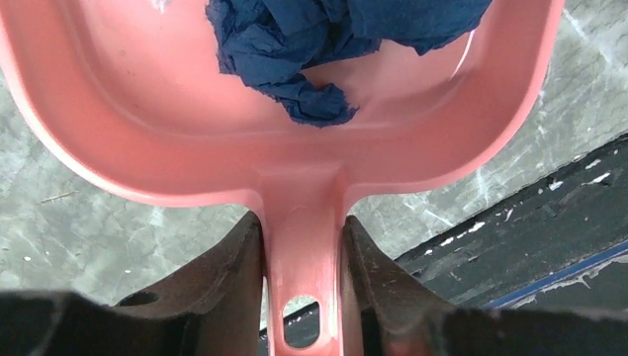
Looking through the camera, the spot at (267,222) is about 13 cm away.
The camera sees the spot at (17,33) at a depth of 10 cm.
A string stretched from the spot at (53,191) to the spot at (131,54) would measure 8 cm.
